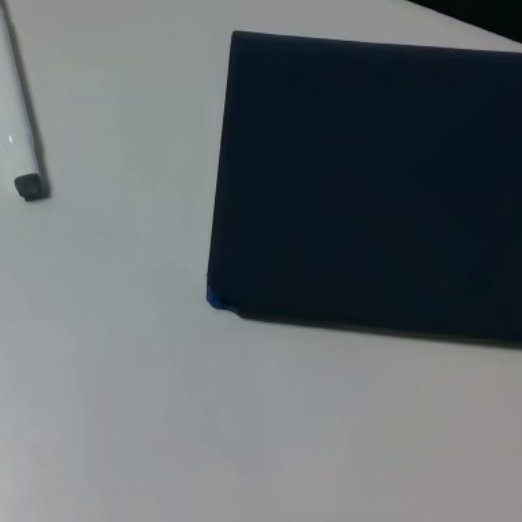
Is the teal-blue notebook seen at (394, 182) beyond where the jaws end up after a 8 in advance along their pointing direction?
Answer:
yes
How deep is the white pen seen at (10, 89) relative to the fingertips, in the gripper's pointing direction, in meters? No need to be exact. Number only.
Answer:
0.31
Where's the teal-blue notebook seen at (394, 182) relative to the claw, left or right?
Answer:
right
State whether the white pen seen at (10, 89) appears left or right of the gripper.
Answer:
left
